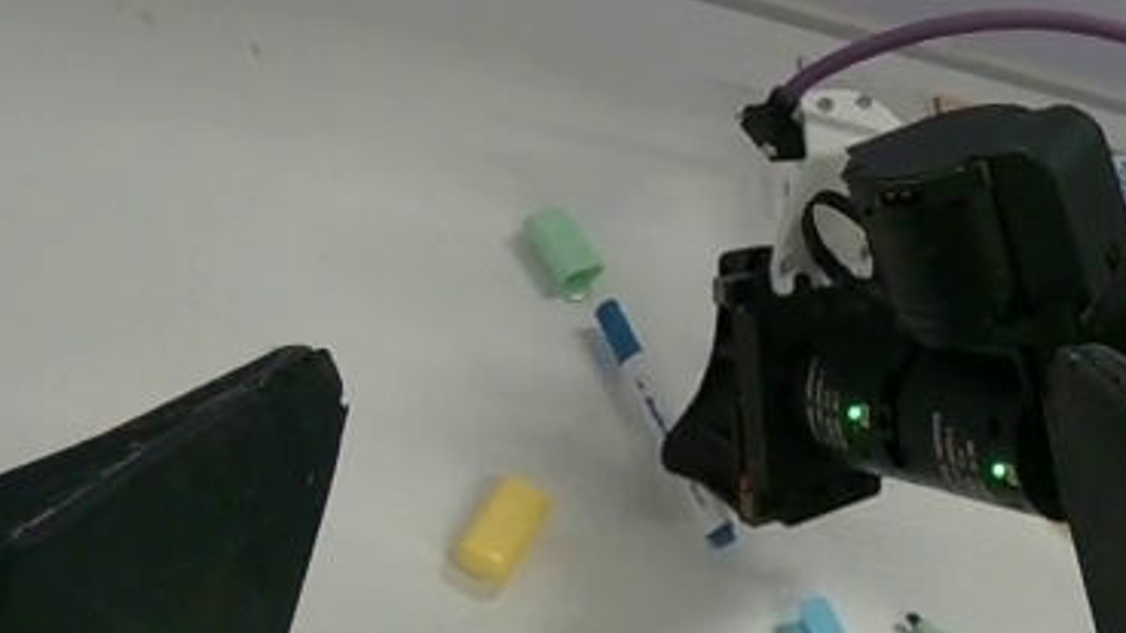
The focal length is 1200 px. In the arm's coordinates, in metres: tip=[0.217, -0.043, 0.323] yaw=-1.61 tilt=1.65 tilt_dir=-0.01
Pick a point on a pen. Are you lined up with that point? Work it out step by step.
Pen: at (631, 371)
Where the gripper would land, going straight down: below the picture
Error right in the picture: about 0.066 m
Error up in the picture: about 0.242 m
Picture right, in the arm's axes = (cos(yaw), sin(yaw)) = (cos(-1.61), sin(-1.61)) = (-0.039, -0.999)
Picture up, in the arm's axes = (-sin(yaw), cos(yaw)) = (0.999, -0.039)
Move = error right * picture right + error up * picture up = 0.066 * (-0.039, -0.999) + 0.242 * (0.999, -0.039) = (0.239, -0.075) m
Goal = tip + move = (0.217, -0.043) + (0.239, -0.075) = (0.456, -0.118) m
Distance to move = sqrt(0.239^2 + (-0.075)^2) = 0.250 m
Lined up (within 0.02 m)? 0.250 >= 0.02, so no
